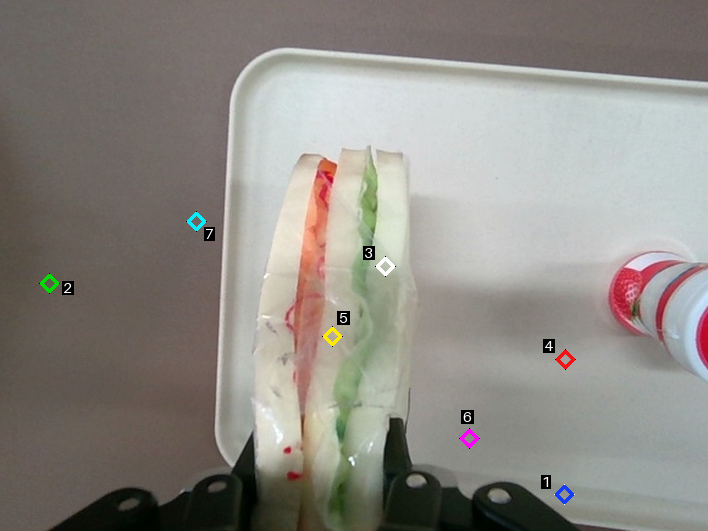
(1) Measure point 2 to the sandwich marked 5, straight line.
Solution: ~25.6 centimetres
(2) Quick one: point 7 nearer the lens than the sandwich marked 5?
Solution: no
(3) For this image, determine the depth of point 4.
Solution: ~28.3 centimetres
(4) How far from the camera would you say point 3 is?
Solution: ~16.0 centimetres
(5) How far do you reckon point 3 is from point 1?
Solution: ~23.3 centimetres
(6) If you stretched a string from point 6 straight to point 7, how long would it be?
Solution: ~21.8 centimetres
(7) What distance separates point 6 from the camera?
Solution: ~29.6 centimetres
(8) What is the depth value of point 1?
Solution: ~29.4 centimetres
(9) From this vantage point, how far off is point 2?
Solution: ~31.1 centimetres
